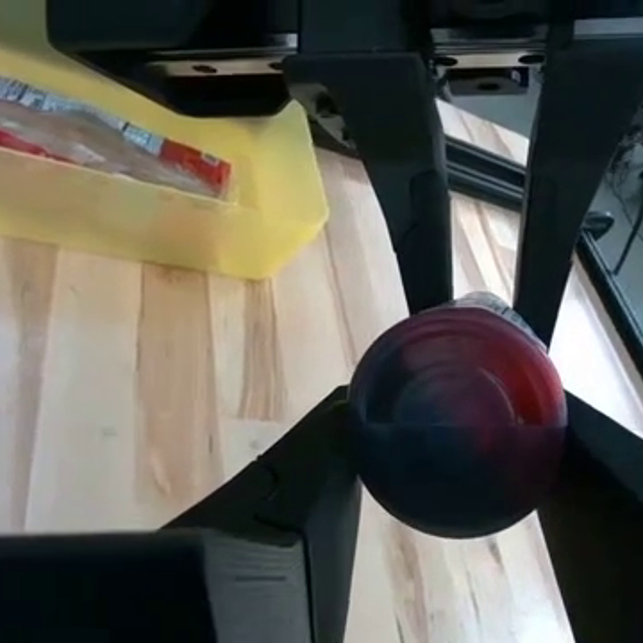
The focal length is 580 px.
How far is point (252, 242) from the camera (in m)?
0.362
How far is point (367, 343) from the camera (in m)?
0.420
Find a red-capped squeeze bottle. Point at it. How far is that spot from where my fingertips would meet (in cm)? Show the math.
Where the fingertips would meet: at (457, 417), depth ≈ 10.9 cm
Red-capped squeeze bottle: at (458, 399), depth ≈ 8.5 cm
Ahead = object depth − fingertip depth = 8.5 − 10.9 = -2.4 cm
Right of the fingertips ≈ -0.2 cm
Down from the fingertips ≈ -0.7 cm
Straight-line distance = √(ahead² + right² + down²) = √((-2.4)² + (-0.2)² + (-0.7)²) = 2.5 cm
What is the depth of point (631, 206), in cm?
357.4
